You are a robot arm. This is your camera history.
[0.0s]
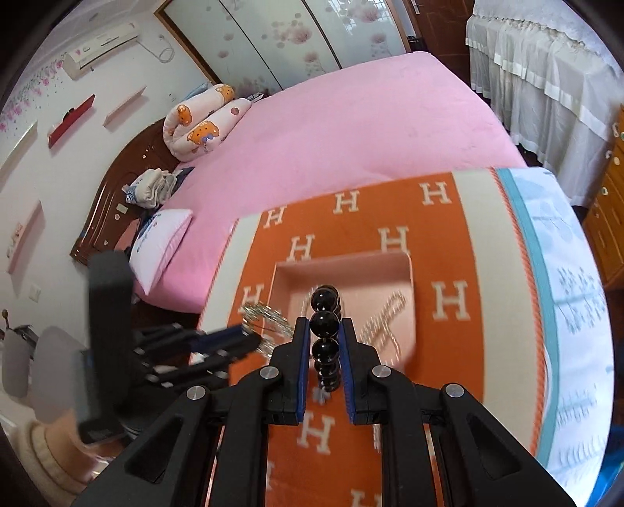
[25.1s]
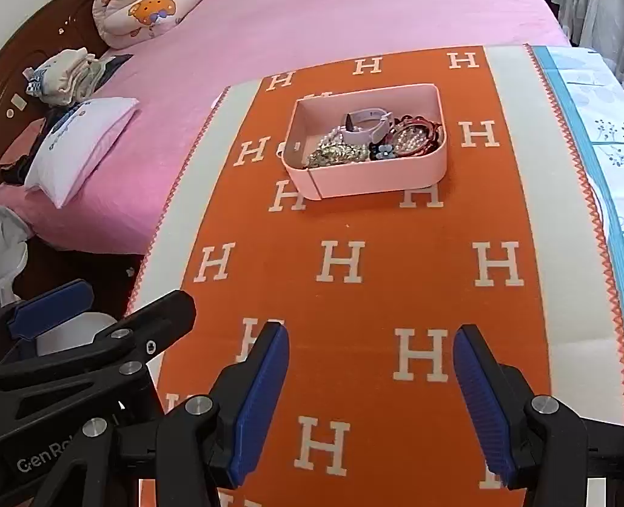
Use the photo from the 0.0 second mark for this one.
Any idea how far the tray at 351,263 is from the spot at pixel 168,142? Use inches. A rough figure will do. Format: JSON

{"estimate_in": 76}

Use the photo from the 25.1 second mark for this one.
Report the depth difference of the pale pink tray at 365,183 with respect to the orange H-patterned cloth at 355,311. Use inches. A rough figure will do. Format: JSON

{"estimate_in": 2}

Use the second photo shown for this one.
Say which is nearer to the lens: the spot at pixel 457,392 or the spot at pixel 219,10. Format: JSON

{"estimate": "spot at pixel 457,392"}

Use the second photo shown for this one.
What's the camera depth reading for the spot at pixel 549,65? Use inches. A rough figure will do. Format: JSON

{"estimate_in": 17}

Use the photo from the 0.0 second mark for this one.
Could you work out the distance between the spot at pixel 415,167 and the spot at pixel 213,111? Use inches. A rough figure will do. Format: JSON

{"estimate_in": 66}

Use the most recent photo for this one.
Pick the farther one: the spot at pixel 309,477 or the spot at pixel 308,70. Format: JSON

{"estimate": "spot at pixel 308,70"}

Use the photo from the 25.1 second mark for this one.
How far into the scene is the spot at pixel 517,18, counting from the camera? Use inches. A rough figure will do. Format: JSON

{"estimate_in": 28}

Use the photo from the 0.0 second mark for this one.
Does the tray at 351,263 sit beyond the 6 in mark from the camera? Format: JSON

{"estimate": true}

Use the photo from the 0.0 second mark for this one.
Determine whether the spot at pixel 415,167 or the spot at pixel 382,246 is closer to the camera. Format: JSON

{"estimate": "spot at pixel 382,246"}

